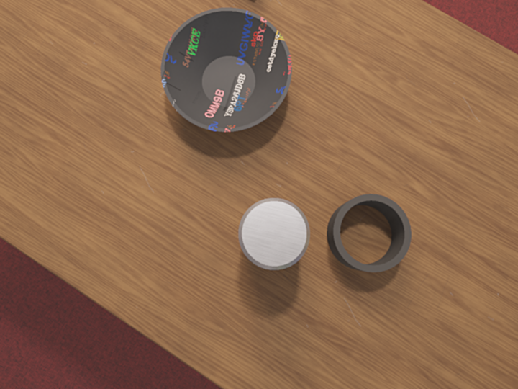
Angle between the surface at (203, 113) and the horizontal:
43 deg
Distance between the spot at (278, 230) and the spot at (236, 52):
26.7 cm
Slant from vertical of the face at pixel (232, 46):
50 deg
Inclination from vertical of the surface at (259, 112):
45 deg
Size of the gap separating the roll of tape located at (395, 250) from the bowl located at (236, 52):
14.0 cm
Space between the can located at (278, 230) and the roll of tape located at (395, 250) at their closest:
3.5 cm
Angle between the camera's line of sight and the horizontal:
82 deg
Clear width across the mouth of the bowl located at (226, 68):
15.5 cm
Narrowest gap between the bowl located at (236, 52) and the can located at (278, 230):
9.6 cm
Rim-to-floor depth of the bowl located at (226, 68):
3.9 cm
